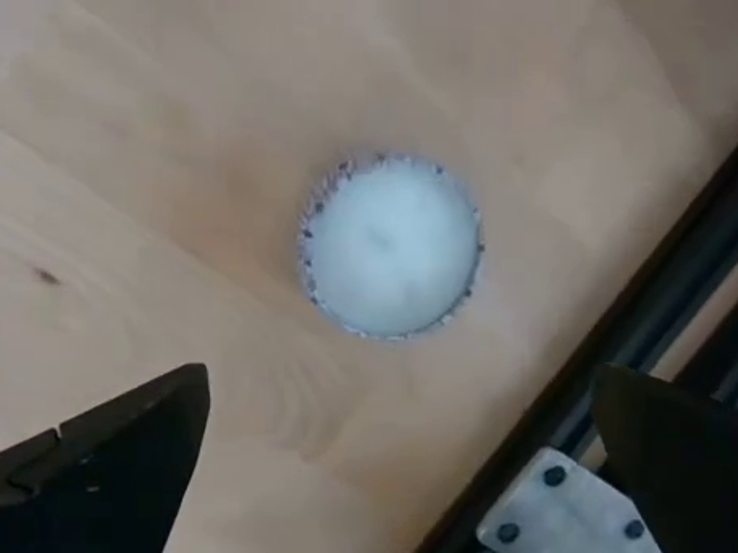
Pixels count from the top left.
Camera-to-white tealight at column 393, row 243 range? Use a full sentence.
From where the picture was taken, the white tealight at column 393, row 243 is about 17.0 cm away.
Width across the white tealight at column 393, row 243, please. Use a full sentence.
Edge to edge, the white tealight at column 393, row 243 spans 6.0 cm.
